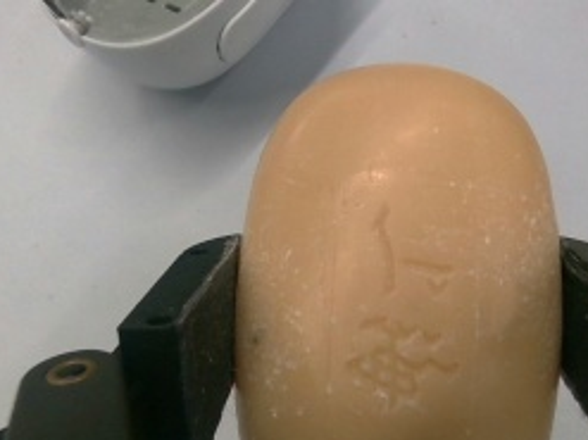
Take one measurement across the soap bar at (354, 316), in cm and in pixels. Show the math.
Physical size ≈ 5.6 cm
Opposite edges: (239, 316), (558, 316)
Size in pixels = 558 - 239 = 319 px
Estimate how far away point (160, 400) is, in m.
0.074
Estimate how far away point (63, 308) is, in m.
0.197
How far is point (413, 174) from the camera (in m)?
0.085
